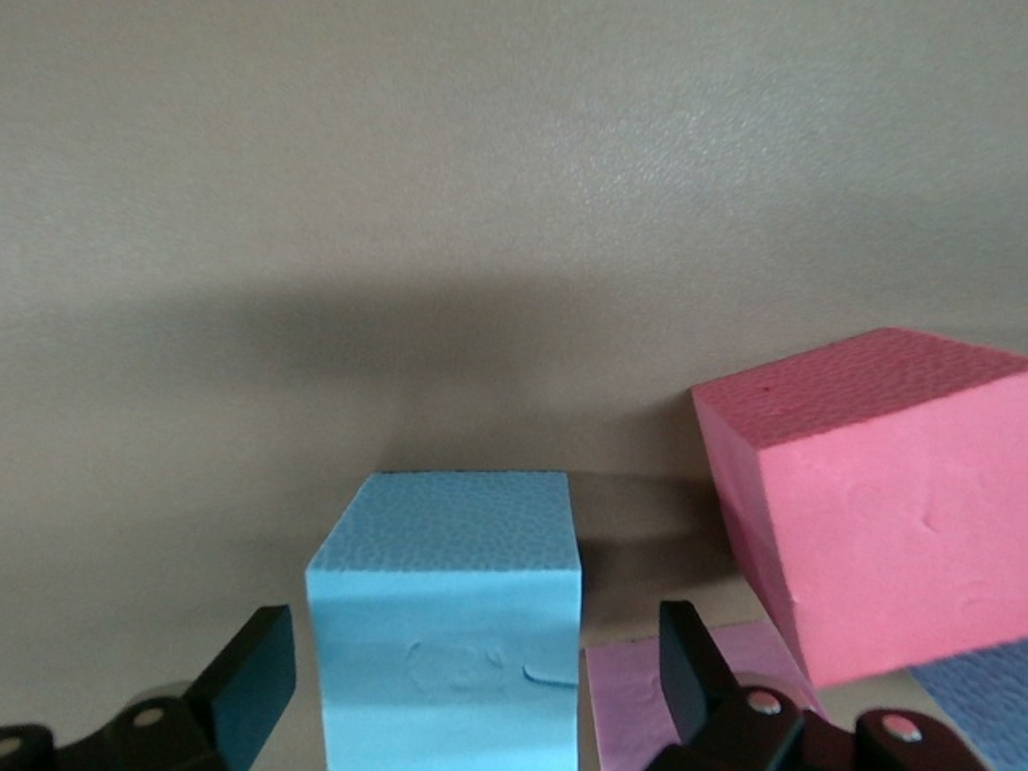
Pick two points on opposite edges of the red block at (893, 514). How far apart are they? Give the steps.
Physical size: about 8.0 cm
Edges: (849, 339), (930, 661)
Apparent size = sqrt((930 - 849)^2 + (661 - 339)^2) = 332 px
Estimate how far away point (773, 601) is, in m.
0.146
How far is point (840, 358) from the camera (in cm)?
16.1
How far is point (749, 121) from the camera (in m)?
0.159
